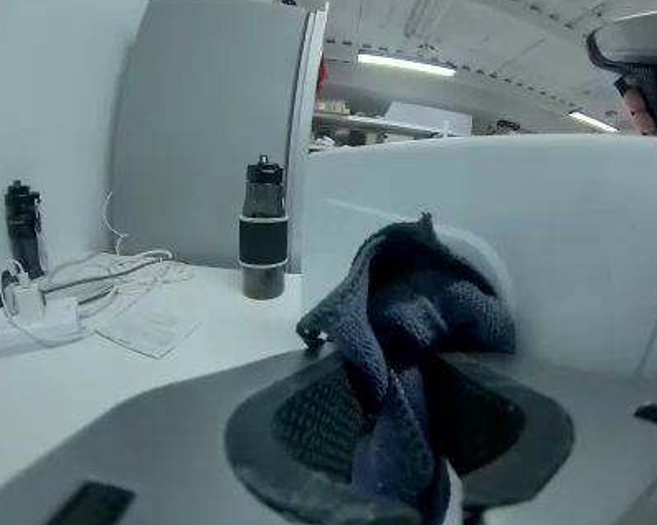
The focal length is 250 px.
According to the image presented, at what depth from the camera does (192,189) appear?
632 mm

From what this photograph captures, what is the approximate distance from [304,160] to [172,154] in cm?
35.6

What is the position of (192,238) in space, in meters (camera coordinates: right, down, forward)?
(-0.373, -0.055, 0.671)

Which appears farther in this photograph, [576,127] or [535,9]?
[576,127]

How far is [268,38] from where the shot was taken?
1.712 ft

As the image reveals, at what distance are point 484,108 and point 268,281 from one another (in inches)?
163.16

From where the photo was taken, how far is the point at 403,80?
2.87 meters

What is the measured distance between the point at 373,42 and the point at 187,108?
10.217ft

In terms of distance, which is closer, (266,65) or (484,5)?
(266,65)

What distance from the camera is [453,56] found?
229.8 centimetres

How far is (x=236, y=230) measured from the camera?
2.226 ft

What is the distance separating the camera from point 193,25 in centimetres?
48.4

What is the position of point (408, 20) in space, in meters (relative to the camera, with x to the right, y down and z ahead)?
(0.717, -2.575, 1.815)

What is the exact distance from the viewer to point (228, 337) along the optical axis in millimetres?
378

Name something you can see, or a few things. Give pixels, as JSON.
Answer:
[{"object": "cloth", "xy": [415, 337]}]

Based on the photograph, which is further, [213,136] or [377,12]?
[377,12]

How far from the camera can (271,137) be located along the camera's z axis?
614mm

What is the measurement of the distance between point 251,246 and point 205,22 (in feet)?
2.10
